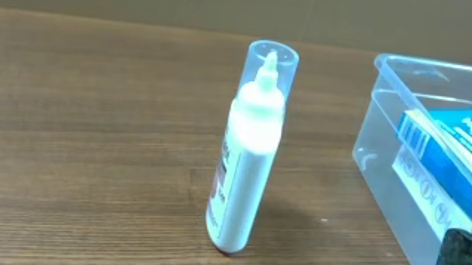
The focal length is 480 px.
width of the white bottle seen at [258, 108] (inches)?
1.2 inches
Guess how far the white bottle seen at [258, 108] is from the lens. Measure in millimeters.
The camera is 275 millimeters from the white bottle seen at [258, 108].
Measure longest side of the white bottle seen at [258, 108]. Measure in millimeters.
Somewhere around 140 millimeters.
